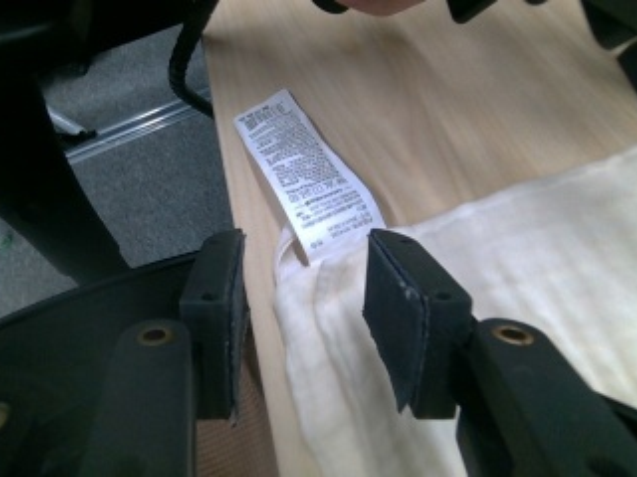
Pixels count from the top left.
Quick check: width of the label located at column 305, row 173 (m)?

Close to 0.029 m.

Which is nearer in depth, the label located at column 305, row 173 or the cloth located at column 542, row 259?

It looks like the cloth is nearer.

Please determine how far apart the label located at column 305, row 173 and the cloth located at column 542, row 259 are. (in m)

roughly 0.086 m

